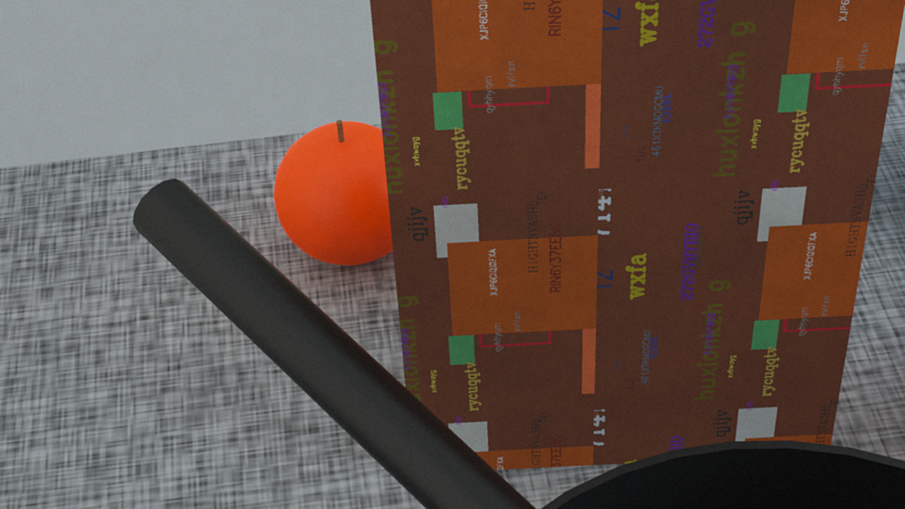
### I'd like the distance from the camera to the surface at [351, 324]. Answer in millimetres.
699 millimeters.

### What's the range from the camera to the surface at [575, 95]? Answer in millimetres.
517 millimeters.

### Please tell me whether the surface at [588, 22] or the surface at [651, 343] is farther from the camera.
The surface at [651, 343].

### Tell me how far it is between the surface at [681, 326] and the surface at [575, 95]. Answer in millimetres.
111 millimeters.

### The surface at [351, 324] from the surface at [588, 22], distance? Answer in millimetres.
238 millimeters.

